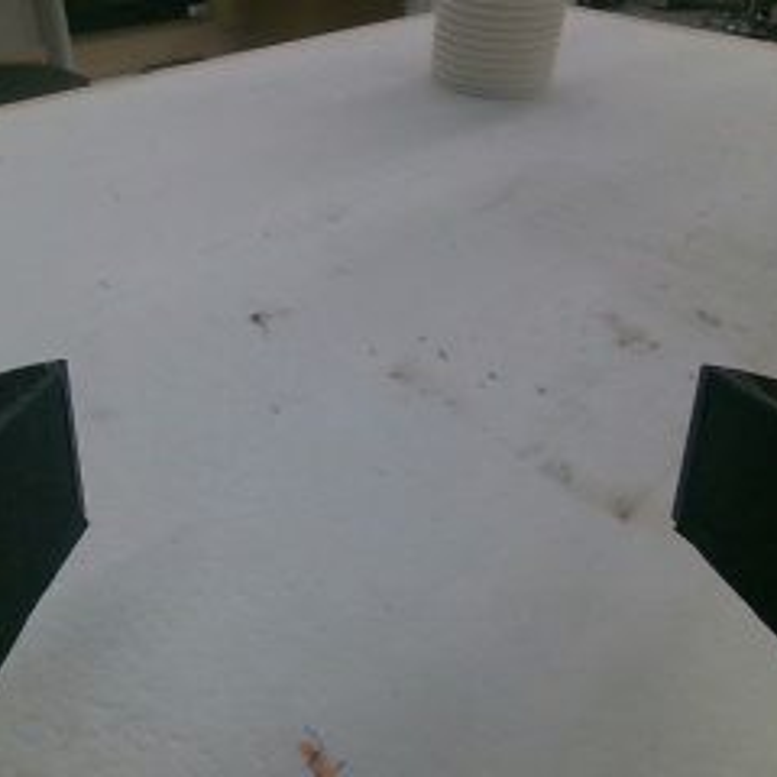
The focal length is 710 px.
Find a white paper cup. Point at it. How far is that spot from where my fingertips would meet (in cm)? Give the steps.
Where the fingertips would meet: pixel (374, 435), depth ≈ 11.4 cm
White paper cup: pixel (496, 37), depth ≈ 38.1 cm
Ahead = object depth - fingertip depth = 38.1 - 11.4 = 26.7 cm
Right of the fingertips ≈ 9.0 cm
Down from the fingertips ≈ -19.9 cm
Distance = √(ahead² + right² + down²) = √(26.7² + 9.0² + (-19.9)²) = 34.5 cm
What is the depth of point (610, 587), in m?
0.148
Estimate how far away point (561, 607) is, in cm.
14.4
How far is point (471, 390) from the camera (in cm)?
19.9
